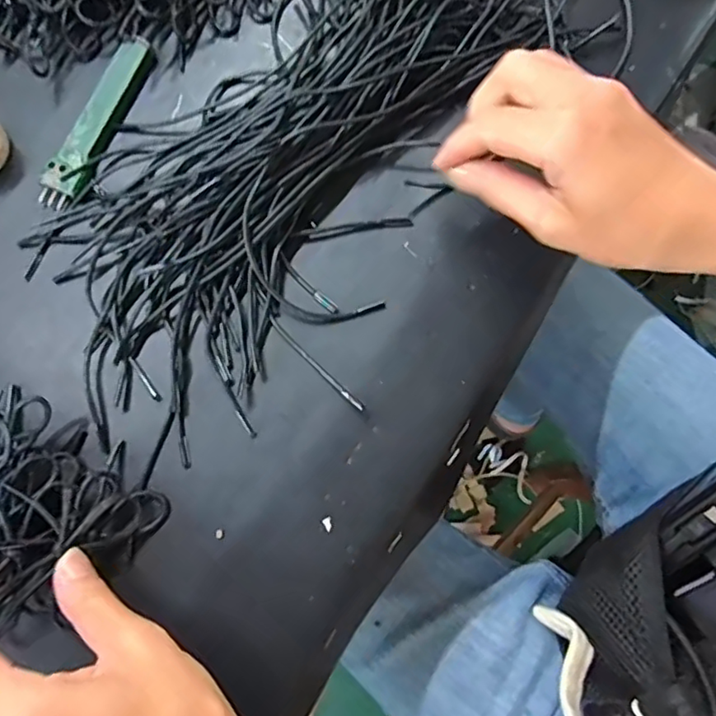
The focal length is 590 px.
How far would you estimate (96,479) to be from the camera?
285mm

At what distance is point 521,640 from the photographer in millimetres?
378

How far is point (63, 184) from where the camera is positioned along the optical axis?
0.322m

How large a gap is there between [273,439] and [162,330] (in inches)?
3.26

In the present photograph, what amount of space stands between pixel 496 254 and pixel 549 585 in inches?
9.42

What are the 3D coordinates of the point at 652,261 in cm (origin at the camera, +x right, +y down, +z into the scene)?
(12.3, -4.0, 25.1)

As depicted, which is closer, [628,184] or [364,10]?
[628,184]

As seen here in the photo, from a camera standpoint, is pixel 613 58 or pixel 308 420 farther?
pixel 613 58

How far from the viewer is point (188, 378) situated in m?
0.306

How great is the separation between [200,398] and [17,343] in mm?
104

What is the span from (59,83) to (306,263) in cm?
19.2

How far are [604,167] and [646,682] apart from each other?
267mm

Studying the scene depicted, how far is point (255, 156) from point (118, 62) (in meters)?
0.108

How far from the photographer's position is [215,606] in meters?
0.280

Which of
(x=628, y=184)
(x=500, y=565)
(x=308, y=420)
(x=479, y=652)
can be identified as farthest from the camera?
(x=500, y=565)

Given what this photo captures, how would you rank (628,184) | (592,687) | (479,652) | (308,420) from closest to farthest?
1. (628,184)
2. (308,420)
3. (592,687)
4. (479,652)

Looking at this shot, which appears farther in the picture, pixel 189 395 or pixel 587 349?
pixel 587 349

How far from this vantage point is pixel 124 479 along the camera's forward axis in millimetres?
289

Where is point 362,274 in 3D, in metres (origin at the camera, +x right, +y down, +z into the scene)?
(0.002, -0.044, 0.319)

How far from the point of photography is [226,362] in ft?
1.008

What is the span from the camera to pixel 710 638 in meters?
0.326

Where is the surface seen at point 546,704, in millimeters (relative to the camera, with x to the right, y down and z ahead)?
(114, 211, 359)

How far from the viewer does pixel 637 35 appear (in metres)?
0.351
